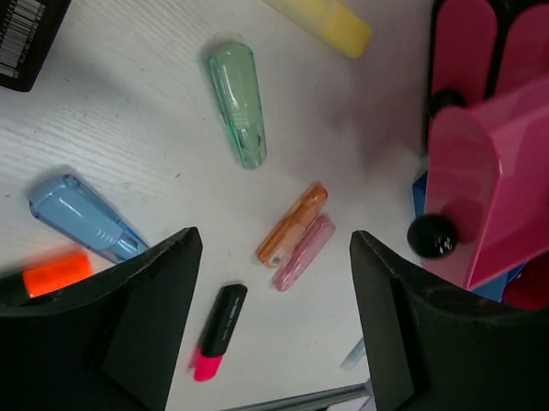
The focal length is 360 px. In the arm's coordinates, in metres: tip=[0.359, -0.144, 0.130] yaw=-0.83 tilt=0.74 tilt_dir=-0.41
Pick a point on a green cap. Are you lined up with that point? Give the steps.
Green cap: pixel (238, 104)
Going straight down, the gripper lands at: (167, 146)
Offset right in the picture ~ 0.043 m
Offset up in the picture ~ 0.020 m
Picture right, in the arm's axes = (cos(yaw), sin(yaw)) = (cos(-0.83), sin(-0.83)) = (0.675, -0.738)
Picture up, in the arm's axes = (-sin(yaw), cos(yaw)) = (0.738, 0.675)
Move = offset right * picture right + offset up * picture up = 0.043 * (0.675, -0.738) + 0.020 * (0.738, 0.675) = (0.044, -0.018) m
Target = tip + move = (0.359, -0.144) + (0.044, -0.018) = (0.403, -0.162) m
Length of the move = sqrt(0.044**2 + (-0.018)**2) = 0.048 m
Lined up (within 0.02 m)? 0.048 >= 0.02, so no
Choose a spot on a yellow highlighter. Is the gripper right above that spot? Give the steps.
Yellow highlighter: pixel (303, 7)
Going straight down, the gripper lands at: (167, 146)
Offset right in the picture ~ 0.089 m
Offset up in the picture ~ 0.069 m
Picture right, in the arm's axes = (cos(yaw), sin(yaw)) = (cos(-0.83), sin(-0.83)) = (0.675, -0.738)
Picture up, in the arm's axes = (-sin(yaw), cos(yaw)) = (0.738, 0.675)
Move = offset right * picture right + offset up * picture up = 0.089 * (0.675, -0.738) + 0.069 * (0.738, 0.675) = (0.111, -0.019) m
Target = tip + move = (0.359, -0.144) + (0.111, -0.019) = (0.470, -0.163) m
Length of the move = sqrt(0.111**2 + (-0.019)**2) = 0.113 m
Lined up (within 0.02 m)? 0.113 >= 0.02, so no
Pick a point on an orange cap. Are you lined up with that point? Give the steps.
Orange cap: pixel (291, 225)
Going straight down, the gripper lands at: (167, 146)
Offset right in the picture ~ 0.088 m
Offset up in the picture ~ -0.101 m
Picture right, in the arm's axes = (cos(yaw), sin(yaw)) = (cos(-0.83), sin(-0.83)) = (0.675, -0.738)
Picture up, in the arm's axes = (-sin(yaw), cos(yaw)) = (0.738, 0.675)
Move = offset right * picture right + offset up * picture up = 0.088 * (0.675, -0.738) + (-0.101) * (0.738, 0.675) = (-0.015, -0.133) m
Target = tip + move = (0.359, -0.144) + (-0.015, -0.133) = (0.344, -0.277) m
Length of the move = sqrt((-0.015)**2 + (-0.133)**2) = 0.134 m
Lined up (within 0.02 m)? 0.134 >= 0.02, so no
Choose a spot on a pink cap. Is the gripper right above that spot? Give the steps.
Pink cap: pixel (303, 254)
Going straight down, the gripper lands at: (167, 146)
Offset right in the picture ~ 0.103 m
Offset up in the picture ~ -0.144 m
Picture right, in the arm's axes = (cos(yaw), sin(yaw)) = (cos(-0.83), sin(-0.83)) = (0.675, -0.738)
Picture up, in the arm's axes = (-sin(yaw), cos(yaw)) = (0.738, 0.675)
Move = offset right * picture right + offset up * picture up = 0.103 * (0.675, -0.738) + (-0.144) * (0.738, 0.675) = (-0.037, -0.173) m
Target = tip + move = (0.359, -0.144) + (-0.037, -0.173) = (0.322, -0.317) m
Length of the move = sqrt((-0.037)**2 + (-0.173)**2) = 0.177 m
Lined up (within 0.02 m)? 0.177 >= 0.02, so no
